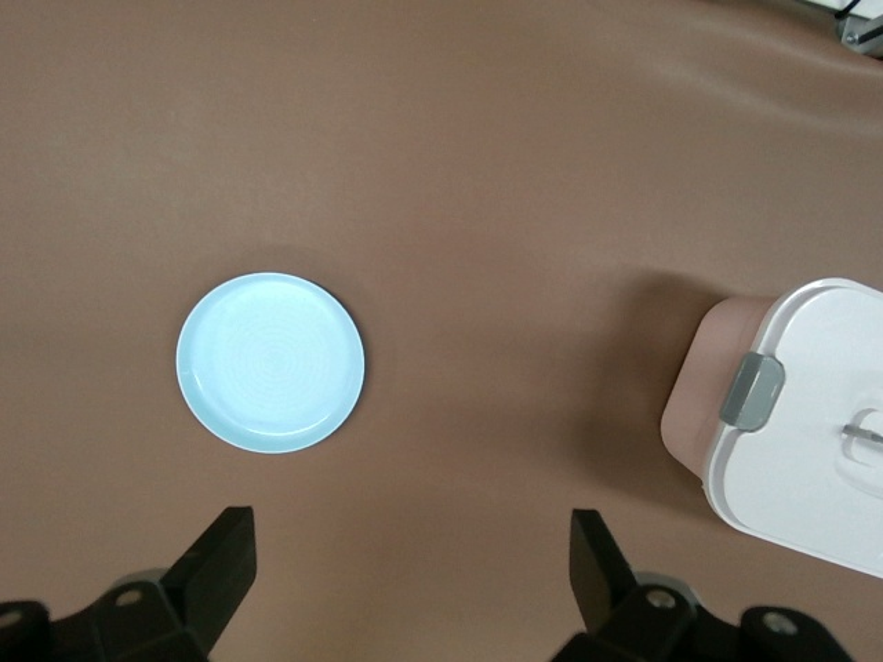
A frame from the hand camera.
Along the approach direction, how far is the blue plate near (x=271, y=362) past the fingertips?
39.0 cm
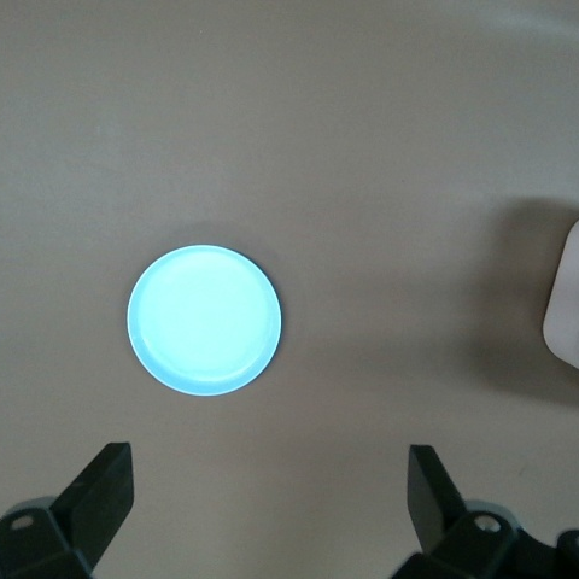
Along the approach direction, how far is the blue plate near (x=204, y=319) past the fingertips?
41.8 cm
